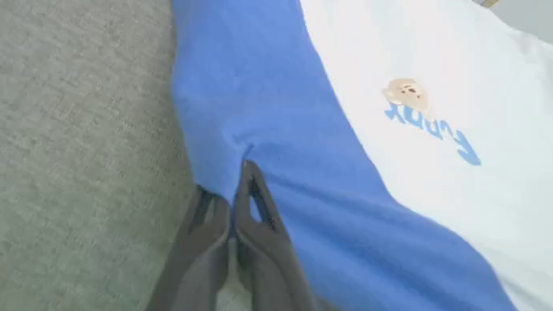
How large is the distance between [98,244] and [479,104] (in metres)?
0.248

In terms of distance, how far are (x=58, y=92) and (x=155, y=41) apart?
0.162 ft

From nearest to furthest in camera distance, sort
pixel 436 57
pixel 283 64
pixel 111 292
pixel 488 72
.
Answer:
pixel 111 292 < pixel 283 64 < pixel 436 57 < pixel 488 72

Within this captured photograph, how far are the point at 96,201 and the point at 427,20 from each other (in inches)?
9.35

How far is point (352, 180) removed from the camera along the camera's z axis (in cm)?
16.2

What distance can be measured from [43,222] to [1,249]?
15mm

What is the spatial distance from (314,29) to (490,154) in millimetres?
134

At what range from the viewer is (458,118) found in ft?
0.824

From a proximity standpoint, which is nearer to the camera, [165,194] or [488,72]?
[165,194]

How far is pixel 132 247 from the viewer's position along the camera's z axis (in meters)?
0.131

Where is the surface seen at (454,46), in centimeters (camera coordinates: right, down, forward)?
(12.1, -7.5, 28.6)

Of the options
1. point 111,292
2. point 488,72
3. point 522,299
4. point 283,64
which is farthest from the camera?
point 488,72

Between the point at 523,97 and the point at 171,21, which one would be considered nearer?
the point at 171,21

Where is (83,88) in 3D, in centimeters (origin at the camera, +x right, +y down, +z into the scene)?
(-7.4, -2.6, 14.1)

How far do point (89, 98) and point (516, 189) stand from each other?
24.4 centimetres

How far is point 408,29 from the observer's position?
0.823 feet

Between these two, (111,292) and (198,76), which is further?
(198,76)

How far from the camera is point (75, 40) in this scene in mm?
147

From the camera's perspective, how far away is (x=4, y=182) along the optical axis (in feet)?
0.382

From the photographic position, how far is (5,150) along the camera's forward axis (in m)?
0.120

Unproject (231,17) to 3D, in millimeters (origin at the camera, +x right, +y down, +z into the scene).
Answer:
(-19, -59, 165)

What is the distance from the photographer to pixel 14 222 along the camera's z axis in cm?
11.4

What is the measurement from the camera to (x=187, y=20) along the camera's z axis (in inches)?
6.39
